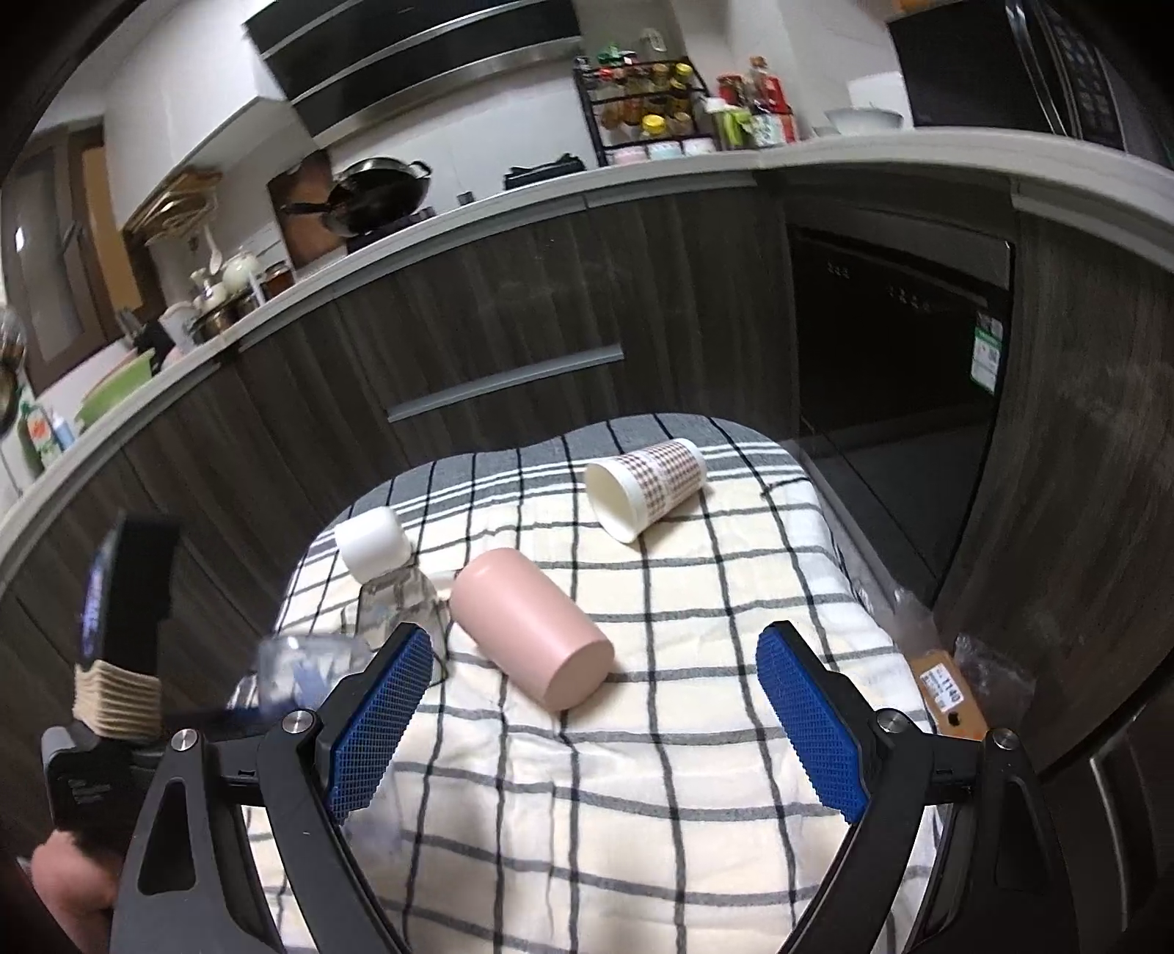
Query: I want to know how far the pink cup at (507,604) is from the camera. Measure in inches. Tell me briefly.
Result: The camera sees the pink cup at (507,604) at a depth of 11.2 inches.
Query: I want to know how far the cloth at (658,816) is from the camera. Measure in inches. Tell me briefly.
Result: The camera sees the cloth at (658,816) at a depth of 8.2 inches.
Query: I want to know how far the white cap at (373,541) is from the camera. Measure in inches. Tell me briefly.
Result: The camera sees the white cap at (373,541) at a depth of 15.9 inches.
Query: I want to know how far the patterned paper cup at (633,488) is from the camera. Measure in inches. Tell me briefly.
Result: The camera sees the patterned paper cup at (633,488) at a depth of 14.1 inches.
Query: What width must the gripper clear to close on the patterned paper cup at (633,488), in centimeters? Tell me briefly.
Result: The true width of the patterned paper cup at (633,488) is 6.0 centimeters.
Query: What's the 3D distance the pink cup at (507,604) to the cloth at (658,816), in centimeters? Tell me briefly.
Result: The distance of the pink cup at (507,604) from the cloth at (658,816) is about 16.3 centimeters.
